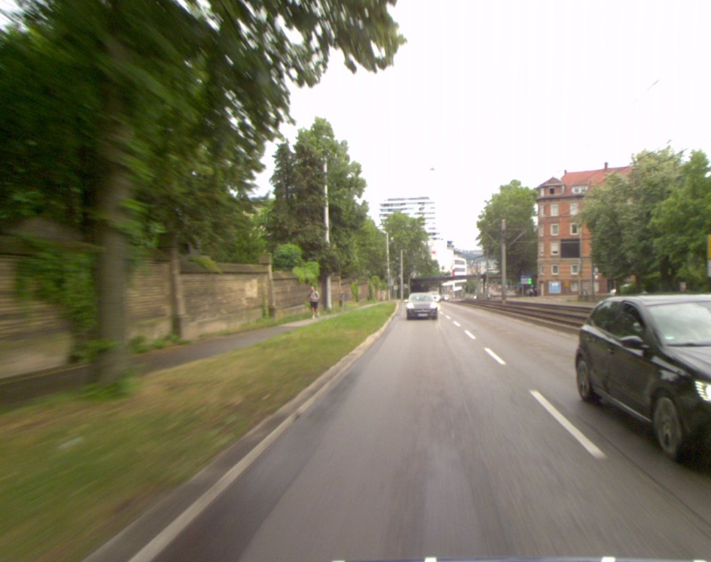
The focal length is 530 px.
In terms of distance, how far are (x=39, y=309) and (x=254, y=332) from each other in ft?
34.0

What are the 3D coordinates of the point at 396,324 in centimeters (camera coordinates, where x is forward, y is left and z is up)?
(2569, -220, -211)

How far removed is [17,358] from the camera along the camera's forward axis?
1034 centimetres

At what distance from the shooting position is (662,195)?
130ft

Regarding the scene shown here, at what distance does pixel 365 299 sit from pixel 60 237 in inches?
1713

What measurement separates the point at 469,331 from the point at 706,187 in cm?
2647

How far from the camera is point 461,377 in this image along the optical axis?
10.0 m

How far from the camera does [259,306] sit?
23259 mm

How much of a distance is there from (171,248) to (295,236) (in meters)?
19.7

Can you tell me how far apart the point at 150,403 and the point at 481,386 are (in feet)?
16.9

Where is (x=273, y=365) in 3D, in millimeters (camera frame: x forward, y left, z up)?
(11069, 1573, -1724)

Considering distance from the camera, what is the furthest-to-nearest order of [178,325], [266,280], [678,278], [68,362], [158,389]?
[678,278] → [266,280] → [178,325] → [68,362] → [158,389]

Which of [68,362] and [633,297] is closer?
[68,362]

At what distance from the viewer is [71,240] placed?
12441 millimetres

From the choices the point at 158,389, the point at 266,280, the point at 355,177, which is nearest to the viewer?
the point at 158,389

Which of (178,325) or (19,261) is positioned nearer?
(19,261)

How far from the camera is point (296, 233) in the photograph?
37.1 metres

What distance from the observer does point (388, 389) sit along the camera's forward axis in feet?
29.0

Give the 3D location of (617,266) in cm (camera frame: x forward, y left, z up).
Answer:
(5039, -2698, 153)

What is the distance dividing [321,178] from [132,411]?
2941cm

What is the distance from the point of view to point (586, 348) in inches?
241

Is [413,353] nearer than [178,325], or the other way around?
[413,353]

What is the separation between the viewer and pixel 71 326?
11709mm
